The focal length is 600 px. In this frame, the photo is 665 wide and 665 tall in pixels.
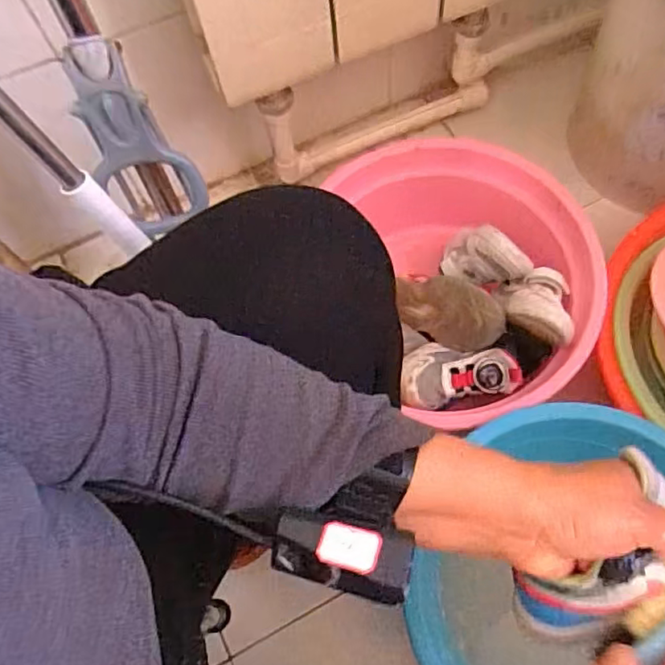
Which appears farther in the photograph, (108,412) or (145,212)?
(145,212)

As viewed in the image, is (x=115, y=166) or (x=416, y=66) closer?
(x=115, y=166)

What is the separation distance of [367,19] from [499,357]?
0.402 metres

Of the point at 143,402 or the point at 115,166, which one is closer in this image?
the point at 143,402

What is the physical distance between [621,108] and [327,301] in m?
0.545

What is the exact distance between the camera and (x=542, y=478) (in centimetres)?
31.0

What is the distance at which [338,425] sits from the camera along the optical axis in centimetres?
30.7

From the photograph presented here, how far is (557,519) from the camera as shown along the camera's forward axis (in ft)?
0.984

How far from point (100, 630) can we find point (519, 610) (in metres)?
0.262

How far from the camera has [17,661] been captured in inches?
7.99

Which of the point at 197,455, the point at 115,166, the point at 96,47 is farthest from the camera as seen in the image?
the point at 115,166

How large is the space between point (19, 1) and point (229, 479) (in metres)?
0.563

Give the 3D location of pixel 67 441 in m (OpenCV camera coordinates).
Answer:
(-0.105, 0.045, 0.250)

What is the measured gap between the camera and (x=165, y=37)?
70.1 centimetres

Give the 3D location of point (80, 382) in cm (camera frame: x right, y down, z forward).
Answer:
(-9.9, 2.1, 25.0)

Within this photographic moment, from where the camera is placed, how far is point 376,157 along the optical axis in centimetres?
79.3

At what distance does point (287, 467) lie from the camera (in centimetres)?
29.9

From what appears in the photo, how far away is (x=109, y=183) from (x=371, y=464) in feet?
1.391

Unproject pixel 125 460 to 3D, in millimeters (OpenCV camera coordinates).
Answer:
(-93, 60, 281)

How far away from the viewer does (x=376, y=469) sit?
301mm

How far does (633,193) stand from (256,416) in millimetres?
716

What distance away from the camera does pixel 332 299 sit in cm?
41.8

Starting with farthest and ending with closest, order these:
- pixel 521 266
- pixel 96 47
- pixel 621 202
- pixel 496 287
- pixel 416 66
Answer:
pixel 416 66 → pixel 621 202 → pixel 496 287 → pixel 521 266 → pixel 96 47
